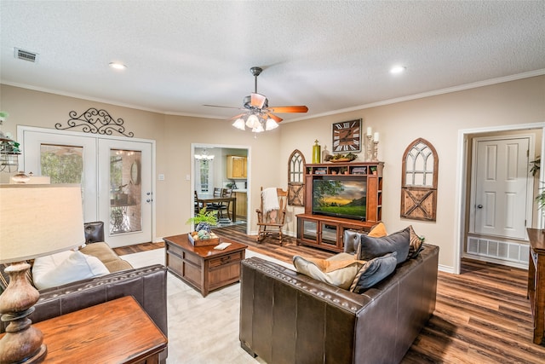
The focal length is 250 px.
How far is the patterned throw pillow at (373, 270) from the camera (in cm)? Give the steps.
Opposite edges: (349, 288), (397, 259)
Physical span ≈ 34.0 cm
Apparent span = sqrt((397 - 349)^2 + (288 - 259)^2) = 56 px
Distance = focal length * physical span / apparent span = 250 * 34.0 / 56 = 151.8 cm
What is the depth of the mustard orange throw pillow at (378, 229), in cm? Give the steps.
Opposite edges: (367, 233), (387, 233)
Physical span ≈ 19.6 cm
Apparent span = 387 - 367 = 20 px
Distance = focal length * physical span / apparent span = 250 * 19.6 / 20 = 245.0 cm
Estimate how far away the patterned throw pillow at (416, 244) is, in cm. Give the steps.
Opposite edges: (411, 225), (411, 258)
Physical span ≈ 28.5 cm
Apparent span = 258 - 225 = 33 px
Distance = focal length * physical span / apparent span = 250 * 28.5 / 33 = 215.9 cm
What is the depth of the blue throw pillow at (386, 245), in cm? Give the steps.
Opposite edges: (356, 252), (409, 245)
Physical span ≈ 39.1 cm
Apparent span = sqrt((409 - 356)^2 + (252 - 245)^2) = 53 px
Distance = focal length * physical span / apparent span = 250 * 39.1 / 53 = 184.4 cm
